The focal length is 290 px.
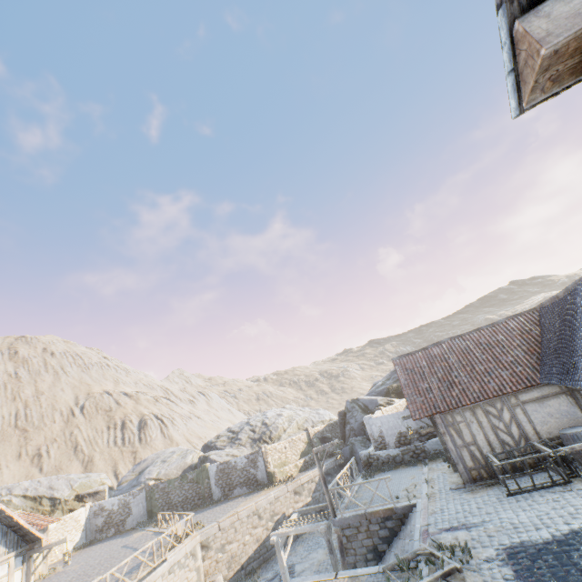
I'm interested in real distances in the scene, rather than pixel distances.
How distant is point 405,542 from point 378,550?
275cm

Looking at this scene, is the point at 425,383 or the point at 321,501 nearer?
the point at 425,383

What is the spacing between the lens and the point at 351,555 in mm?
12961

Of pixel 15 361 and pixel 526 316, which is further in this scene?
pixel 15 361

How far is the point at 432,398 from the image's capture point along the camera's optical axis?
1388cm

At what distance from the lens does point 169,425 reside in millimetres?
59750

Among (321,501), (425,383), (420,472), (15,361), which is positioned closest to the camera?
(425,383)

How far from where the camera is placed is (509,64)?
1.55 meters

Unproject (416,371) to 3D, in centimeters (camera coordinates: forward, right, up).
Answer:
(1571, 675, -435)

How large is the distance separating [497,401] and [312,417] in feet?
101

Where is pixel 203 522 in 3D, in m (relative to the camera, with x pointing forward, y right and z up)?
(20.73, -6.25, -16.49)

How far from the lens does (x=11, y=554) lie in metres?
12.4

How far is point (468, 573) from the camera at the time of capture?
7281mm

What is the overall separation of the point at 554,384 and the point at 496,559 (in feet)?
21.7

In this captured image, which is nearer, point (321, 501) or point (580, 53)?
point (580, 53)

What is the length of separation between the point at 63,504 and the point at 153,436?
28346 millimetres

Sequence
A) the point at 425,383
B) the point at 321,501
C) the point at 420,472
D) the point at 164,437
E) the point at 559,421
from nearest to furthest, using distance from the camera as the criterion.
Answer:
1. the point at 559,421
2. the point at 425,383
3. the point at 420,472
4. the point at 321,501
5. the point at 164,437

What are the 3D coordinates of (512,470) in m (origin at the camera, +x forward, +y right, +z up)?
(11.81, 8.99, -7.29)

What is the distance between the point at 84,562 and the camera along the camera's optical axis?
2067cm

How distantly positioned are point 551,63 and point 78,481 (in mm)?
43654

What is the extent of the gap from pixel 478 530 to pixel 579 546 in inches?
102

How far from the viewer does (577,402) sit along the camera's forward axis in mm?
11492

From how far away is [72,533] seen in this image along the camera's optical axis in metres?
25.9
